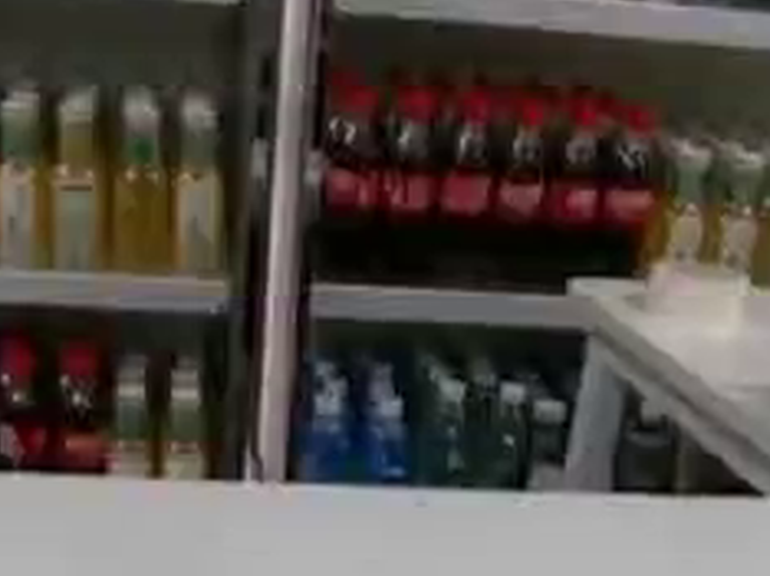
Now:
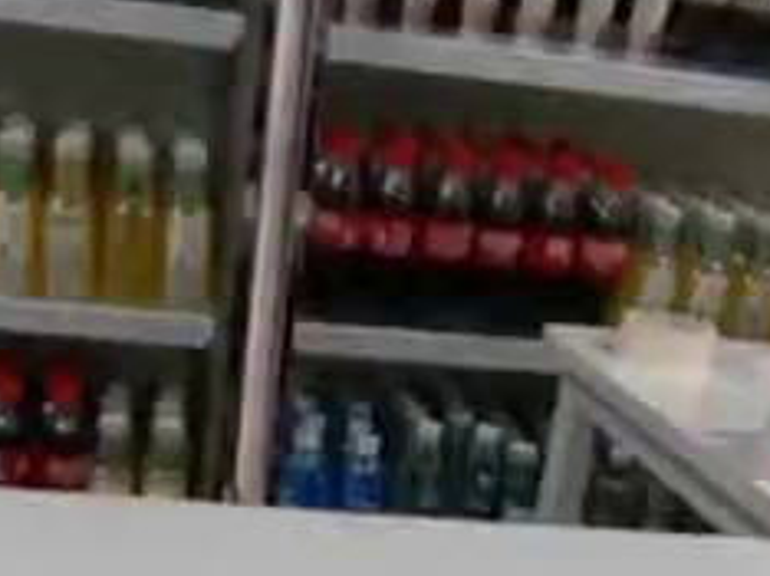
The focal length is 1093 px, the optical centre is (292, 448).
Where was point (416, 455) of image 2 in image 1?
[439, 417]
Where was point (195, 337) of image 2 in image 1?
[209, 303]
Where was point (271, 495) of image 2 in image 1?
[292, 463]
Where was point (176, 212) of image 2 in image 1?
[185, 176]
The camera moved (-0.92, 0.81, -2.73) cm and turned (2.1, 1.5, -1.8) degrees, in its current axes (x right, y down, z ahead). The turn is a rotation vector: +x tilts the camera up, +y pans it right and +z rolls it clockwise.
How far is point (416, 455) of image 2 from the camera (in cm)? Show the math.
Same point in image 1: (439, 417)
Lens distortion: small
Without the rotation = (439, 417) rotated by (-2.1, -1.5, 1.8) degrees = (410, 461)
Shift in x = 410 − 416 = -6 px, too small to triangulate
Depth ≈ 145.6 cm
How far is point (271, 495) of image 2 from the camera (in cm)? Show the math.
Same point in image 1: (292, 463)
Lens distortion: small
Without the rotation = (292, 463) rotated by (-2.1, -1.5, 1.8) degrees = (262, 503)
Shift in x = 262 − 271 = -9 px, too small to triangulate
Depth ≈ 137.7 cm
